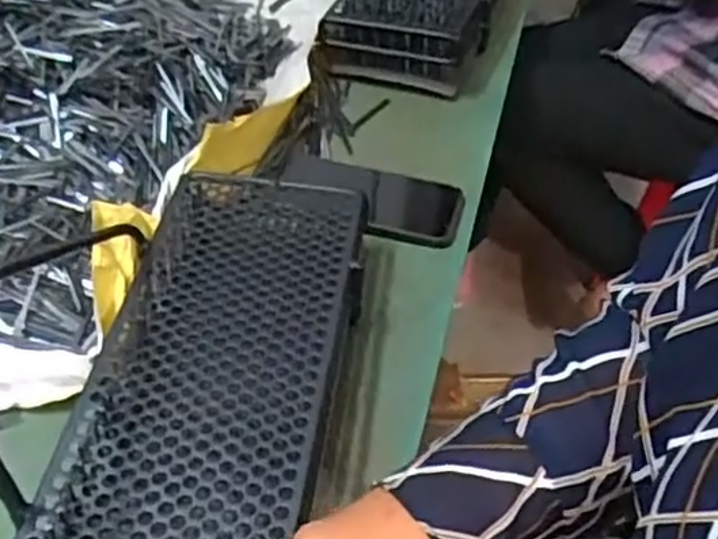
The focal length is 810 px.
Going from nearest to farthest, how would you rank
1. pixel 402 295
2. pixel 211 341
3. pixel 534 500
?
pixel 534 500
pixel 211 341
pixel 402 295

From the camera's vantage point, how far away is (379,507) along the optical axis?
33.9 cm

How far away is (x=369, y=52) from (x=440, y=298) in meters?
0.336

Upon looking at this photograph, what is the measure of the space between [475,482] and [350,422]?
8.30 inches

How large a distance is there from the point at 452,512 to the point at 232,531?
0.131 m

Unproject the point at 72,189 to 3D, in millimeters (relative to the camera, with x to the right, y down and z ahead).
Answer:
(-251, -70, 700)

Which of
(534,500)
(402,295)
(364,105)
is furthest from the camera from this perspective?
(364,105)

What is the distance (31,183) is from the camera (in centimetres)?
69.1

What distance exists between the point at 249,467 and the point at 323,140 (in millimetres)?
422

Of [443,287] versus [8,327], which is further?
[443,287]

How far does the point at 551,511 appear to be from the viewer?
0.357m

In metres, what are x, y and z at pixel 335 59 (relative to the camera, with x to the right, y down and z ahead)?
(-0.026, -0.225, 0.869)

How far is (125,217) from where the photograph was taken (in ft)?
1.903

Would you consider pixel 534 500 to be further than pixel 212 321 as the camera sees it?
No

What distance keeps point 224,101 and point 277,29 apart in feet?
0.639

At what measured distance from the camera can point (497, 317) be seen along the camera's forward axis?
1.519 metres

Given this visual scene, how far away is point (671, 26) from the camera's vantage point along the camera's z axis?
1003 mm

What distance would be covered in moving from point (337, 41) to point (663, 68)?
39.7 cm

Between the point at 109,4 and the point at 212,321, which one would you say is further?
the point at 109,4

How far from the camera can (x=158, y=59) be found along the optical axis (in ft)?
2.598

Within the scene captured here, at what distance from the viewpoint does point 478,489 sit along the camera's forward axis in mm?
350

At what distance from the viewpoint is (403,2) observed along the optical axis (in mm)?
840

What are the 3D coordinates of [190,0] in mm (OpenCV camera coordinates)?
(-202, -321, 963)
